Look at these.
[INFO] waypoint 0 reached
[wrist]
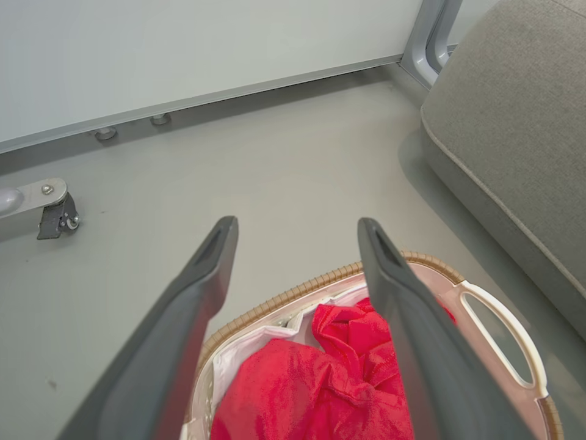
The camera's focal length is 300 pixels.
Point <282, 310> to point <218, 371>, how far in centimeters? Straight-line distance, point <282, 310> to point <218, 371>: 7.7 cm.
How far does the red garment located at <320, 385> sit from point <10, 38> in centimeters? The distance separating point <10, 38> and the red garment located at <320, 385> is roughly 52.4 cm.
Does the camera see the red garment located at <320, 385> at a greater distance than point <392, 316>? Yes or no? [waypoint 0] yes
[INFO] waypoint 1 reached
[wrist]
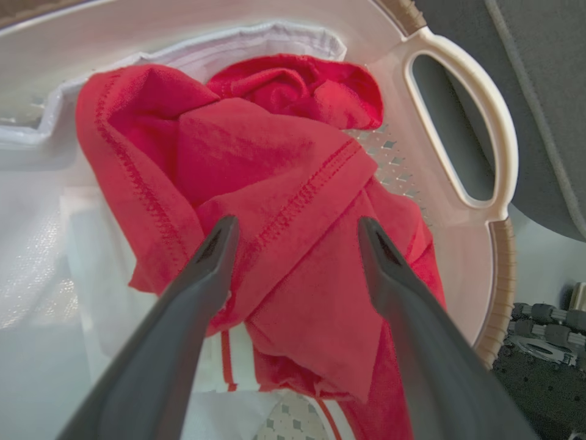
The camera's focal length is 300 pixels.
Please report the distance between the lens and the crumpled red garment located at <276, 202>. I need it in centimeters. In camera coordinates, the crumpled red garment located at <276, 202> has a depth of 11.5 cm.
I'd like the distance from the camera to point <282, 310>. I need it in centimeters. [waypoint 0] The distance from the camera to point <282, 310> comes out to 29.1 cm.
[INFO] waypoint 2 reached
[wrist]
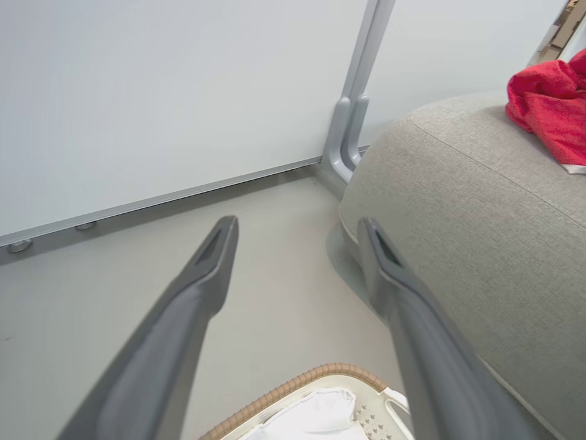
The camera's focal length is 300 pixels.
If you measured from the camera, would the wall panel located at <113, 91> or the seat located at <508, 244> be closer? The nearer to the camera, of the wall panel located at <113, 91> and the seat located at <508, 244>, is the seat.
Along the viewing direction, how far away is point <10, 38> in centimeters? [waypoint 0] The distance between the lens and point <10, 38> is 33.4 cm.
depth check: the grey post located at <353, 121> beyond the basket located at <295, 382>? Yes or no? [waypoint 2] yes
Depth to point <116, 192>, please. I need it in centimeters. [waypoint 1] Point <116, 192> lies at roughly 10.8 cm from the camera.
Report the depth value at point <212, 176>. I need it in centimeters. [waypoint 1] In camera coordinates, point <212, 176> has a depth of 12.9 cm.
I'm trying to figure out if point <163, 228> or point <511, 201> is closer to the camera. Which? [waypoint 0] Checking point <163, 228> against point <511, 201>, the one with less depth is point <511, 201>.
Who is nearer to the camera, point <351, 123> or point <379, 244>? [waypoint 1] Out of point <351, 123> and point <379, 244>, closest to the camera is point <379, 244>.
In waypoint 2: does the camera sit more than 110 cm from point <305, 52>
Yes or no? no
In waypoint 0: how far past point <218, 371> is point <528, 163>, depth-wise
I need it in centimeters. How much farther point <528, 163> is than point <218, 371> from the camera: 9.4 cm.
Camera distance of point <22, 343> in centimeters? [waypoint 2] The depth of point <22, 343> is 40.7 cm.
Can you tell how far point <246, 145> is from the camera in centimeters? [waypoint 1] The depth of point <246, 145> is 12.7 cm.
